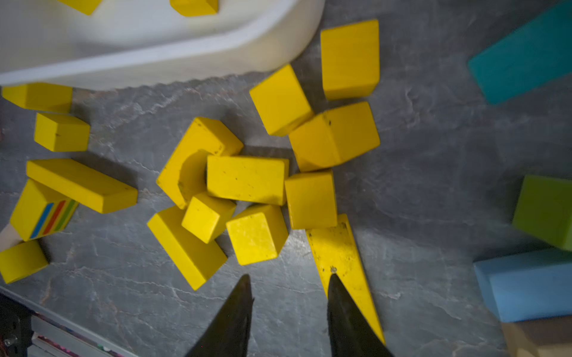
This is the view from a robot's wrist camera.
> What is the distance between the camera and the point at (452, 26) in centimetres? Roughly is fine.
12 cm.
> Please report the distance between the lens and the point at (301, 181). Report lengths in centimetres. Roughly is fine.
12 cm.
> From where this photo was taken, how far away is the point at (294, 263) in centimetres? Roughly is fine.
16 cm.
> Estimate the camera's range to the point at (304, 328). Report lengths in centimetres. Roughly is fine.
17 cm.
> distance camera the point at (520, 233)
Report lengths in centimetres. Roughly is fine.
12 cm.
> Can you tell how far the point at (146, 174) is from the camera in centimetres? Roughly is fine.
19 cm.
